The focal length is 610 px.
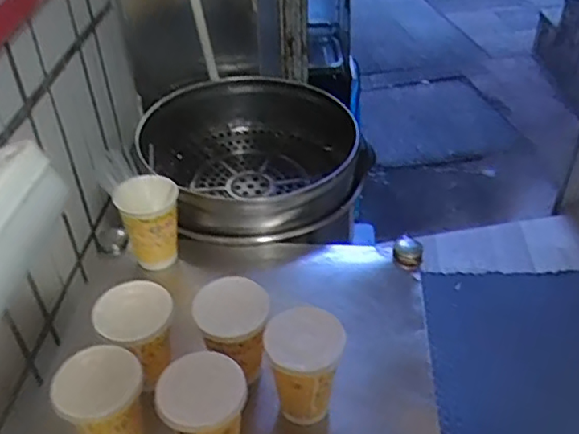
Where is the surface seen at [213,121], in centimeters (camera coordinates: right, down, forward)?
(-13.5, -16.9, 108.1)

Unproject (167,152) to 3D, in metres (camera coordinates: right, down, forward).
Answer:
(-0.205, -0.109, 1.026)

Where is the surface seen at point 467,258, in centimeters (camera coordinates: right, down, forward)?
(53.8, 12.5, 184.3)

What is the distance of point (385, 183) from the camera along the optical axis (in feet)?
7.048

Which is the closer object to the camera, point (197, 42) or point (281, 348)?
point (281, 348)

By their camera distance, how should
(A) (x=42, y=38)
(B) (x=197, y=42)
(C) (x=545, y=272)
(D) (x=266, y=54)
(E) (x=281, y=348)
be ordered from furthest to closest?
(C) (x=545, y=272) > (D) (x=266, y=54) > (B) (x=197, y=42) > (A) (x=42, y=38) > (E) (x=281, y=348)

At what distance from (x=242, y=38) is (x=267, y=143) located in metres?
0.179

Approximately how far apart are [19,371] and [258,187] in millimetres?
447

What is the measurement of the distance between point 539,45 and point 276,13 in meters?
1.665

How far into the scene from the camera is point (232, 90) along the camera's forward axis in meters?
1.036

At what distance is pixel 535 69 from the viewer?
255.2 cm

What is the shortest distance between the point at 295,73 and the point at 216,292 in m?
1.002

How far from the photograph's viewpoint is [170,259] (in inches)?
31.09

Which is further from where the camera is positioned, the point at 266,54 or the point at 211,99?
the point at 266,54

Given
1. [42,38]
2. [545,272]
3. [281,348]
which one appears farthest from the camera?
[545,272]

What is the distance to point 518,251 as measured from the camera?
1.822 metres

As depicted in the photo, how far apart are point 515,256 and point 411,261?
1.138 metres

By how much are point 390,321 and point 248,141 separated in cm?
45.2

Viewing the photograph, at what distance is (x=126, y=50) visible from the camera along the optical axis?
1011 mm

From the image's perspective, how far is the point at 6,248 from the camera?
9.16 inches

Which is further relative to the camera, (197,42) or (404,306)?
(197,42)

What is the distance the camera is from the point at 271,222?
0.820 meters

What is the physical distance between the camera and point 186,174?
102.1 cm
